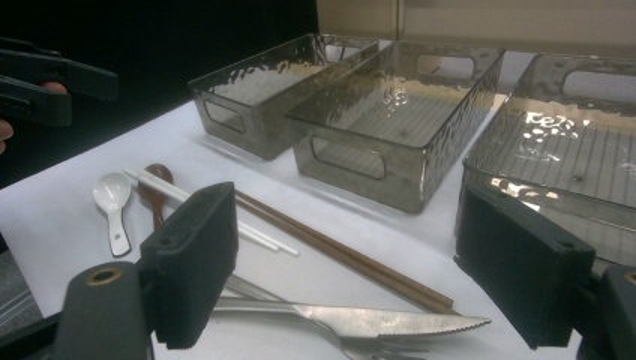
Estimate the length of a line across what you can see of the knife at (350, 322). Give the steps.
Actual size ≈ 1.8 cm
Opposite edges: (350, 337), (352, 308)
Size in pixels = √((352 − 350)² + (337 − 308)²) = 29 px
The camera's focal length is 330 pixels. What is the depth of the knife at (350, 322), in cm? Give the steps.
Distance from the camera = focal length × actual size ÷ size in pixels = 330 × 1.8 ÷ 29 = 20.5 cm
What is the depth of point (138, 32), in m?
0.723
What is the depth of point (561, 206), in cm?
20.7
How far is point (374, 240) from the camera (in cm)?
29.0
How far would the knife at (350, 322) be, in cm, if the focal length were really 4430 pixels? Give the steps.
Distance from the camera = focal length × actual size ÷ size in pixels = 4430 × 1.8 ÷ 29 = 275.0 cm
